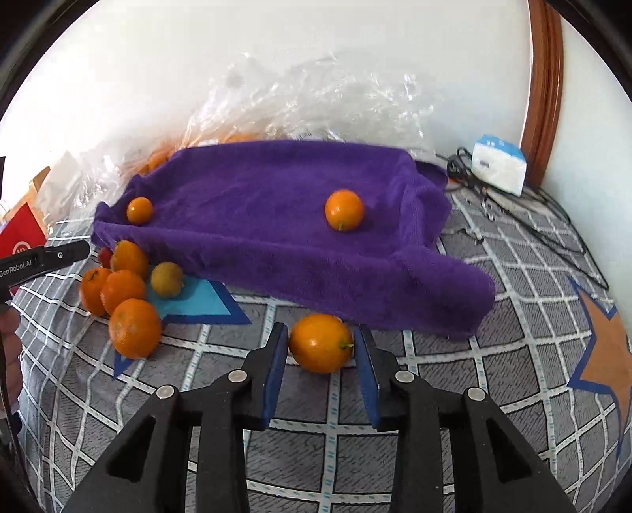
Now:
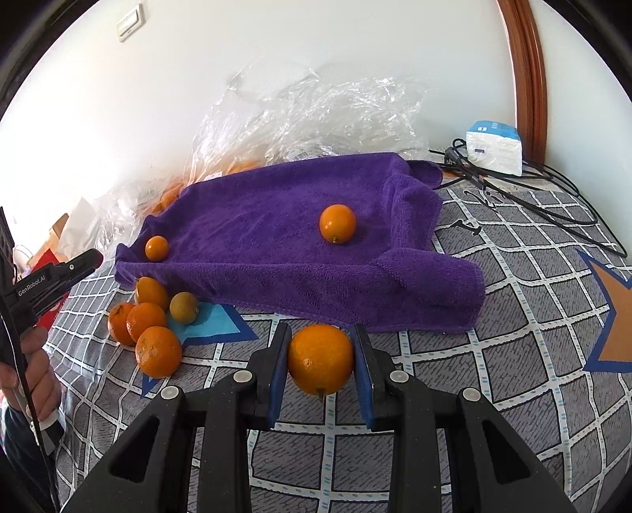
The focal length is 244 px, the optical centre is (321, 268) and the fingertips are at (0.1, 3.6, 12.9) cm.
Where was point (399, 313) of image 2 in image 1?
[407, 312]
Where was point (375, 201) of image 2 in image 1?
[380, 194]
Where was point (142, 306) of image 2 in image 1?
[120, 274]
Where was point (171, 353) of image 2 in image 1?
[150, 331]
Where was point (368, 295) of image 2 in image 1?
[379, 290]
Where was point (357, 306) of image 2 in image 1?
[365, 300]
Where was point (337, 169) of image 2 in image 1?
[343, 156]
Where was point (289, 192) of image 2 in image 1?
[290, 171]
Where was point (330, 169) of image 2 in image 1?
[336, 155]
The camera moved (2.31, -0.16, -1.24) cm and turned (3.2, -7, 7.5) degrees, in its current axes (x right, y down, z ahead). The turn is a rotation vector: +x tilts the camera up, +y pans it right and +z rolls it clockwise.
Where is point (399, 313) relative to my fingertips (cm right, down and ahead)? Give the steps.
Same point in image 1: (407, 312)
Lens distortion: small
Without the rotation = (407, 312) rotated by (-3.2, 7, -7.5) degrees = (450, 315)
Shift in x = 450 - 399 = 51 px
Pixels from centre = 450 - 321 = 129 px
Depth = (focal length * move right - pixels from centre * move ahead) / shift = (244 * 2.31 - 129 * (-1.24)) / 51 = (563.64 - (-159.96)) / 51 = 723.6 / 51 = 14.2 cm
Right of the camera ~ 4.8 cm
Down from the camera ~ 2.8 cm
Offset = (right, down, depth) - fingertips = (4.8, 2.8, 14.2) - (0.1, 3.6, 12.9) = (4.7, -0.8, 1.3) cm
Between the fingers? maybe
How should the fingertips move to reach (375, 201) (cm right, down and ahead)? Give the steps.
Same point in image 1: (380, 194)
Lens distortion: small
Without the rotation = (380, 194) rotated by (-3.2, 7, -7.5) degrees = (402, 197)
Shift in x = 402 - 375 = 27 px
Pixels from centre = 402 - 321 = 81 px
Depth = (focal length * move right - pixels from centre * move ahead) / shift = (244 * 2.31 - 81 * (-1.24)) / 27 = (563.64 - (-100.44)) / 27 = 664.08 / 27 = 24.6 cm
Right of the camera ~ 5.7 cm
Down from the camera ~ -7.1 cm
Offset = (right, down, depth) - fingertips = (5.7, -7.1, 24.6) - (0.1, 3.6, 12.9) = (5.6, -10.7, 11.7) cm
Between the fingers? no
